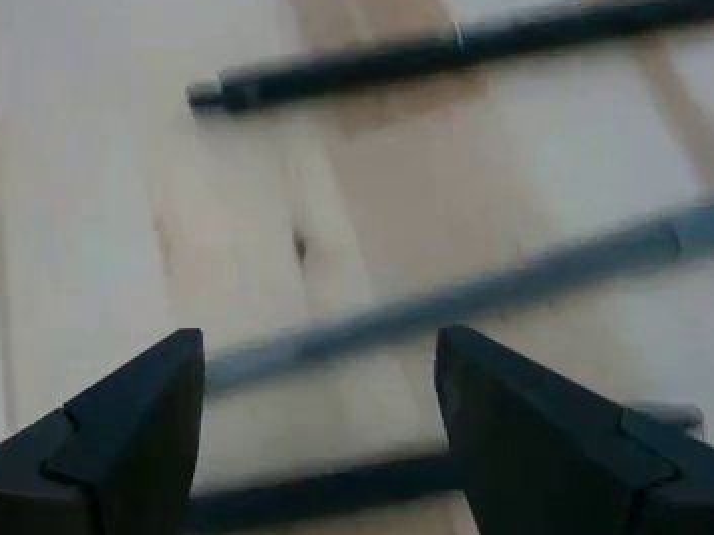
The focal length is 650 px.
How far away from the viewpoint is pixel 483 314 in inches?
5.80

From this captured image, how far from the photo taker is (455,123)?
0.17 meters

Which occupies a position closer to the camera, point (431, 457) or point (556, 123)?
point (431, 457)

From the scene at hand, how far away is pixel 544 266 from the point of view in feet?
0.49

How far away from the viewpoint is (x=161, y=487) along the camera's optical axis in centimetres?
7.8

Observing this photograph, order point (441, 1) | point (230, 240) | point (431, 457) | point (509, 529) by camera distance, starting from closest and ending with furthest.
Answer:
point (509, 529) → point (431, 457) → point (230, 240) → point (441, 1)

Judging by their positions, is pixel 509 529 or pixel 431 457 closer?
pixel 509 529

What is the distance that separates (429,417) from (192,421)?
0.06m

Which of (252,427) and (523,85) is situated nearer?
(252,427)

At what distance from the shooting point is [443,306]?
148 mm

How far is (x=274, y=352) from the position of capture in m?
0.14

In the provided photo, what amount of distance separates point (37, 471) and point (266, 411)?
8.4 cm

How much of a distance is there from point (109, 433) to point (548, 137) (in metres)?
0.13

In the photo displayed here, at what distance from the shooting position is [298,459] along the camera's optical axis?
0.14 m

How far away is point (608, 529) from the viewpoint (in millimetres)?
67

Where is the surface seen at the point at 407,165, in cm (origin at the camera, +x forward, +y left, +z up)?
(16.2, -1.2, 2.5)

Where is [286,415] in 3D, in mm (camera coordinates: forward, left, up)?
(140, 16, -32)

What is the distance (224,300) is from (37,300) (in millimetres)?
48

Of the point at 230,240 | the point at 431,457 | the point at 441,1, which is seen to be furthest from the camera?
the point at 441,1

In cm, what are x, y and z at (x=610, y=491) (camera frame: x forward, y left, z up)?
(6.6, -2.3, -2.1)

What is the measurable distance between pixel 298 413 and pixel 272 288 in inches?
1.15

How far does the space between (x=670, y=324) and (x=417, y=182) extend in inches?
2.43

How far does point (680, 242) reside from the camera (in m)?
0.15
